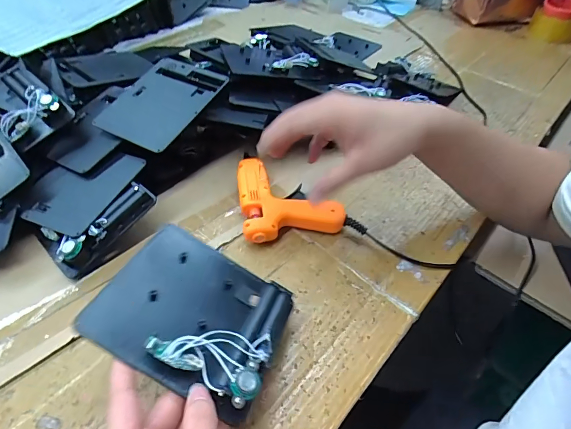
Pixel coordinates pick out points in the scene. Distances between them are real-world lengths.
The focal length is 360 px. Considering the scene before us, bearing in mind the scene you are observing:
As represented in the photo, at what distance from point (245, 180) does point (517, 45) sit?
760 millimetres

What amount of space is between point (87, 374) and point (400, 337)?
10.65 inches

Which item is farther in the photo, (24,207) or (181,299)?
(24,207)

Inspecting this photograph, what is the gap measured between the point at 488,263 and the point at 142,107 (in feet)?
1.558

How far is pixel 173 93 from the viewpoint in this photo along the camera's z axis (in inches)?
17.84

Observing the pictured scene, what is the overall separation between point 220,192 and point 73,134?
200 mm

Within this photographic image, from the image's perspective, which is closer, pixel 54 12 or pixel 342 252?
pixel 342 252

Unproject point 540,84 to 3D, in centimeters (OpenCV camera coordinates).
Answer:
(47.9, -24.4, 66.3)

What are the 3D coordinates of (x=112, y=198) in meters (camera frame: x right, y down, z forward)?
(-0.180, -0.017, 0.384)

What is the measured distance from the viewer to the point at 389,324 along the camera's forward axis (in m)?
0.339

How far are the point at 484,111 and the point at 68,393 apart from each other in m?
0.669

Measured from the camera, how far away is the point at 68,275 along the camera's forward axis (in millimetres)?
361

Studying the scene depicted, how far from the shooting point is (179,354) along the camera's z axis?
25.1cm

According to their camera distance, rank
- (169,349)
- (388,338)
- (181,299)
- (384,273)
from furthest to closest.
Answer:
(384,273)
(388,338)
(181,299)
(169,349)

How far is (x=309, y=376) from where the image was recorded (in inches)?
12.12

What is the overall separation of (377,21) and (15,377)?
0.922 m

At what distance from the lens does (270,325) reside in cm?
28.8

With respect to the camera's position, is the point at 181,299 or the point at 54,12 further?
the point at 54,12

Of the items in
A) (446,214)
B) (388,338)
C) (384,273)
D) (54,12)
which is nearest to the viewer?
(388,338)

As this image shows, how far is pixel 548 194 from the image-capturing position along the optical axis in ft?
1.185

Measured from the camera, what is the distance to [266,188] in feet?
1.369

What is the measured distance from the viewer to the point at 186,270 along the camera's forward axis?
302 mm

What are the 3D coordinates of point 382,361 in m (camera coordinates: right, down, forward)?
(0.086, 0.130, 0.320)
